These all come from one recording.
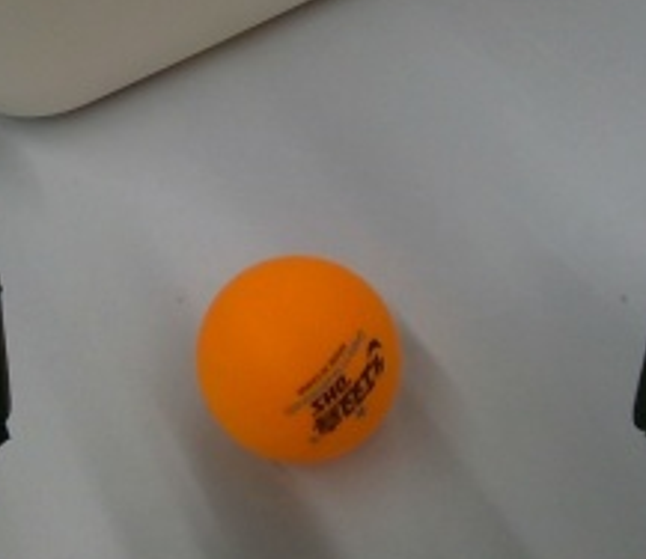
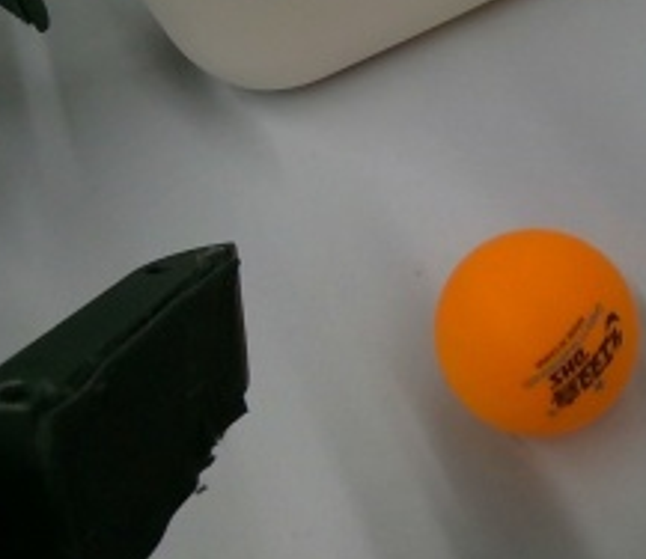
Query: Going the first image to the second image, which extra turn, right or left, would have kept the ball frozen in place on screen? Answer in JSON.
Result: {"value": "right"}
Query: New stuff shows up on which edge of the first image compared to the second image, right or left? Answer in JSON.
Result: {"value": "right"}
